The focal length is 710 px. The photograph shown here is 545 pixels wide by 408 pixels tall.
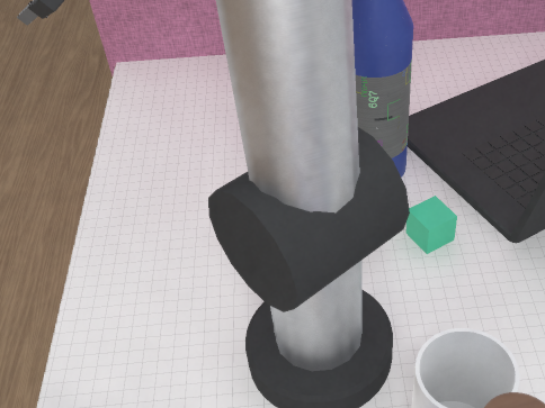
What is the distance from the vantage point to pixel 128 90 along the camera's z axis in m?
0.985

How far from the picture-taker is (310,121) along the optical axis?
16.66 inches

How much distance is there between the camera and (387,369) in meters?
0.619

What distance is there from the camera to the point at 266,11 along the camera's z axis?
1.233 ft

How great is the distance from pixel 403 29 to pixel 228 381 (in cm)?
36.9

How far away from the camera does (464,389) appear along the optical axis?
58.6 centimetres

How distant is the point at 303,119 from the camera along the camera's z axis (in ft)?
1.380

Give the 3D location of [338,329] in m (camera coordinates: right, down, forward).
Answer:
(0.053, 0.101, 0.569)

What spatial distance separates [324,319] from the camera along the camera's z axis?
0.553 m

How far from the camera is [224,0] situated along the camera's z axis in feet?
1.272

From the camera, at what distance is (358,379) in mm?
593

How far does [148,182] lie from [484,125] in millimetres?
407

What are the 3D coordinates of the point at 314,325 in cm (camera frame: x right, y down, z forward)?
(3.3, 9.5, 55.8)

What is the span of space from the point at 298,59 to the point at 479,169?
460 mm

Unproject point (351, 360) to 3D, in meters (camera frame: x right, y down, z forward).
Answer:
(0.068, 0.134, 0.607)
